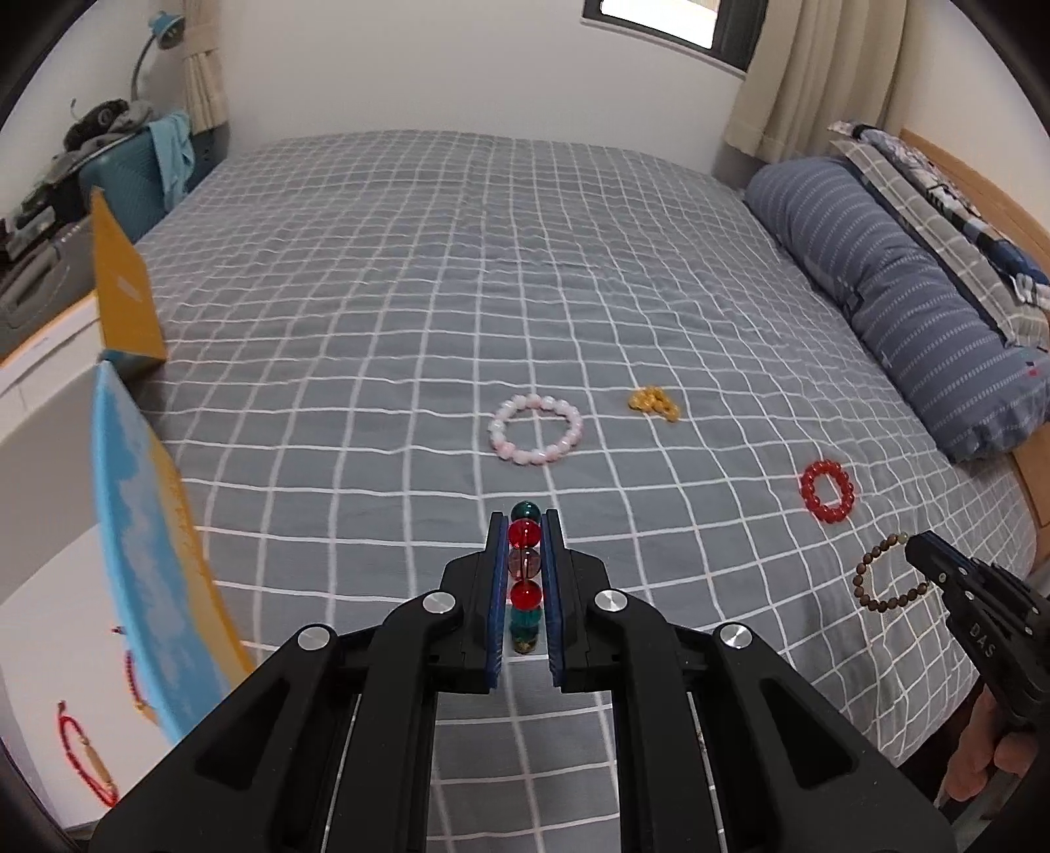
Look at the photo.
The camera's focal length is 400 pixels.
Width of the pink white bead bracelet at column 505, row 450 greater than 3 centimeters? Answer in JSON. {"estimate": true}
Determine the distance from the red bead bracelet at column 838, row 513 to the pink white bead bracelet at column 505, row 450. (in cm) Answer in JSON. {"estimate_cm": 32.2}
